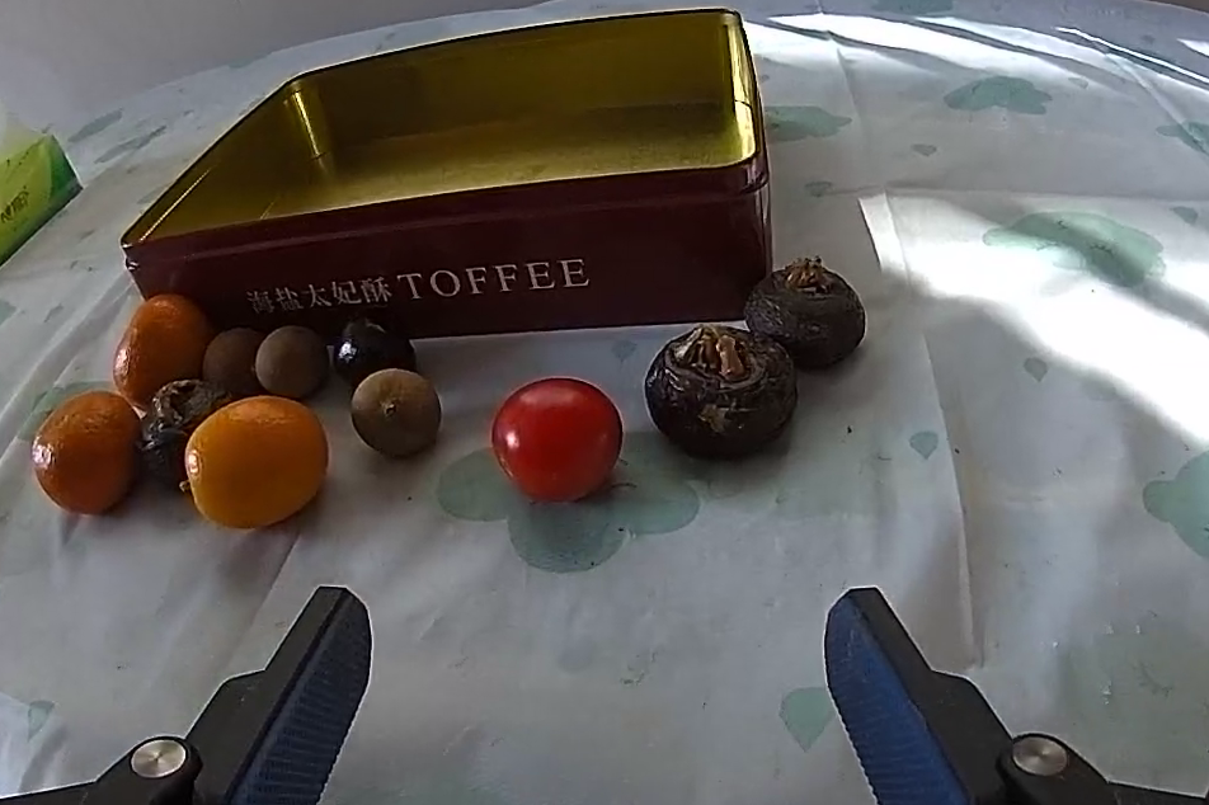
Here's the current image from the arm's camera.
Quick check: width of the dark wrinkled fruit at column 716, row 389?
around 3.8 cm
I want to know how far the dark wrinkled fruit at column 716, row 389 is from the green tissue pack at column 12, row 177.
around 50.9 cm
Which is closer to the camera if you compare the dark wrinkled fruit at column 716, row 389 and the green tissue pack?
the dark wrinkled fruit
